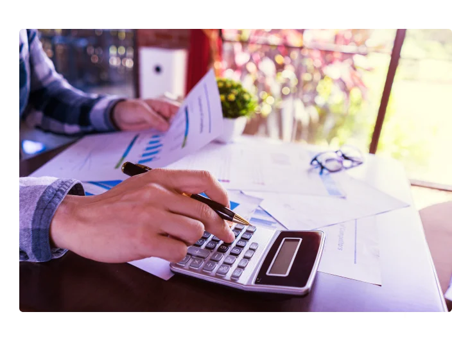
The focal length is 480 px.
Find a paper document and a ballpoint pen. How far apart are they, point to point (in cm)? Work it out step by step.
Paper document: at (144, 143), depth: about 67.9 cm
Ballpoint pen: at (209, 202), depth: about 42.7 cm
Offset in the image plane: about 12.0 cm
Depth offset = 67.9 - 42.7 = 25.2 cm
Total distance = sqrt(offset in the image plane^2 + depth offset^2) = sqrt(12.0^2 + 25.2^2) = 27.9 cm
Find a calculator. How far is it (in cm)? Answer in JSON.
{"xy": [257, 260], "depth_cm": 41.9}
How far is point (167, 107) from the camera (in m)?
0.742
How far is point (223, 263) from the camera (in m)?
0.413
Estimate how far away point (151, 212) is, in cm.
39.3
